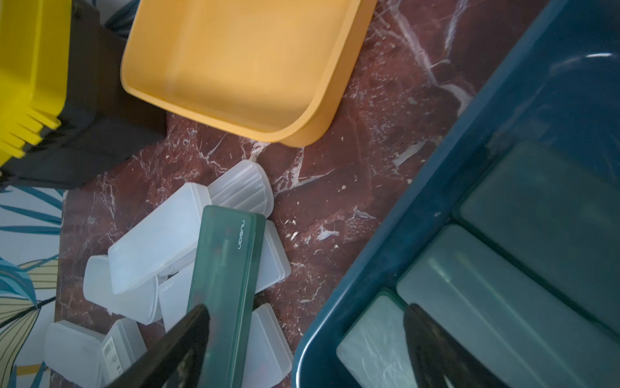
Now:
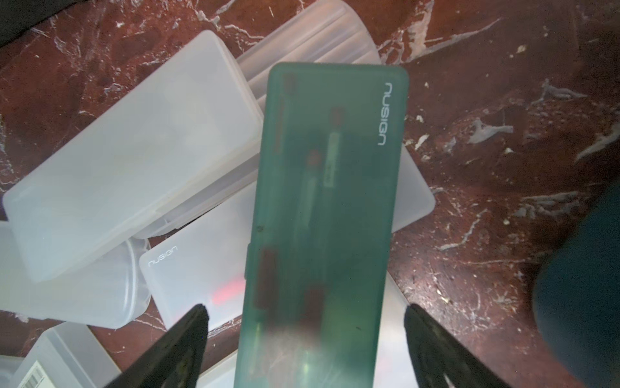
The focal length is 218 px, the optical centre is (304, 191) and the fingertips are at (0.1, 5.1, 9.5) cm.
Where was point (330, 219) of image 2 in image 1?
[221, 281]
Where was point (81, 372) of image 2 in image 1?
[129, 347]
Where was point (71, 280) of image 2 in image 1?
[130, 294]
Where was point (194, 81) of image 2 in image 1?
[181, 205]
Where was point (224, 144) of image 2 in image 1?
[191, 236]
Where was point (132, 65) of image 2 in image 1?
[170, 178]
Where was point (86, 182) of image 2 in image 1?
[139, 247]
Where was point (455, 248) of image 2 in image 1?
[308, 303]
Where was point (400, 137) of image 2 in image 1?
[250, 244]
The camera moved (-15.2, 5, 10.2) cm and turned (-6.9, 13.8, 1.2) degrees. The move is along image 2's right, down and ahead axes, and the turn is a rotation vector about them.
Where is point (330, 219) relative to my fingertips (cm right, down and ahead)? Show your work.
In image 1: (221, 281)
Lens distortion: small
With the camera's turn undone = (221, 281) rotated by (6.9, -13.8, -1.2) degrees = (161, 263)
Parallax in x = 161 - 330 = -169 px
Pixels from centre = 161 - 304 = -143 px
Depth = (focal length * move right - pixels from centre * move ahead) / parallax = (218 * (-15.2) - (-143) * 10.2) / (-169) = (-3313.6 - (-1458.6)) / (-169) = -1855 / (-169) = 11.0 cm
Right of the camera = (x - centre x) * depth / focal length = (330 - 304) * 11.0 / 218 = 1.3 cm
Down from the camera = (y - centre y) * depth / focal length = (219 - 191) * 11.0 / 218 = 1.4 cm
Offset = (right, down, depth) - fingertips = (1.3, 1.4, 11.0) - (0.1, 5.1, 9.5) = (1.2, -3.7, 1.5) cm
Between the fingers? no
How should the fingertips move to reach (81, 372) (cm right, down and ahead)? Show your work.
In image 1: (129, 347)
Lens distortion: small, but non-square pixels can throw off triangulation
Depth by eye: about 17.5 cm
Right of the camera: about -18.0 cm
Down from the camera: about 13.6 cm
Offset = (right, down, depth) - fingertips = (-18.0, 13.6, 17.5) - (0.1, 5.1, 9.5) = (-18.1, 8.5, 8.0) cm
Between the fingers? no
